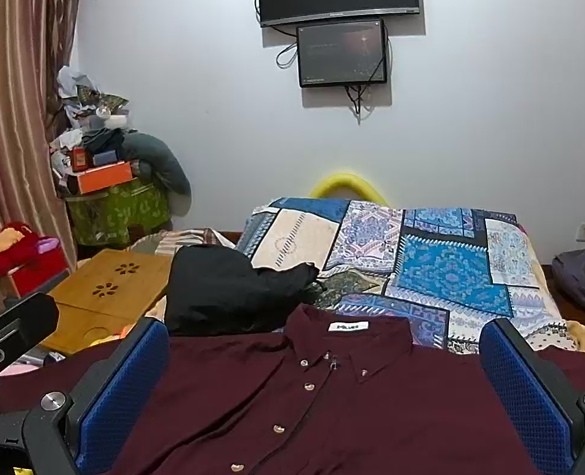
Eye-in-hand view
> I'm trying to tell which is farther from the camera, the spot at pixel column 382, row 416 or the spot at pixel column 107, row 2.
spot at pixel column 107, row 2
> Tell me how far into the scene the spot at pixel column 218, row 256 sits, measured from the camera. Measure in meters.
0.752
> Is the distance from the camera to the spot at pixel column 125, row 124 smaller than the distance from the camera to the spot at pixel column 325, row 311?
no
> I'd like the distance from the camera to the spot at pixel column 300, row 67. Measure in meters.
1.515
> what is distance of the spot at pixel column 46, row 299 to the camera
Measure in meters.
0.126
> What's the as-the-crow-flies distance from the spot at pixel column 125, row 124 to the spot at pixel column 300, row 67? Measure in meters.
0.971
